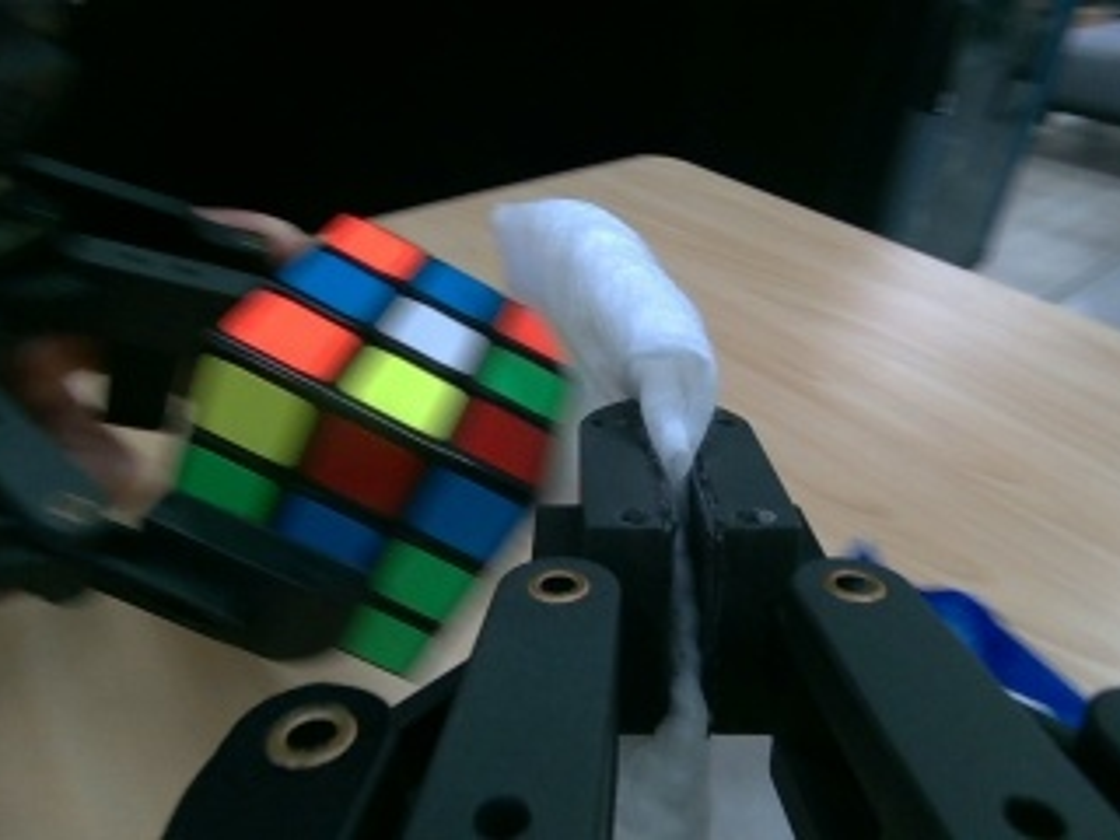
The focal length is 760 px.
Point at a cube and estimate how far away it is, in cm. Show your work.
Location: (379, 379)
Endpoints: (220, 318), (513, 534)
Span in pixels = √((513 - 220)² + (534 - 318)²) = 364 px
Physical span ≈ 5.7 cm
Distance = focal length · physical span / span in pixels = 760 · 5.7 / 364 = 11.9 cm
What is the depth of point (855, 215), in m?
1.428
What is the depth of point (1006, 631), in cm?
20.1
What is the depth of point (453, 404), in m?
0.127
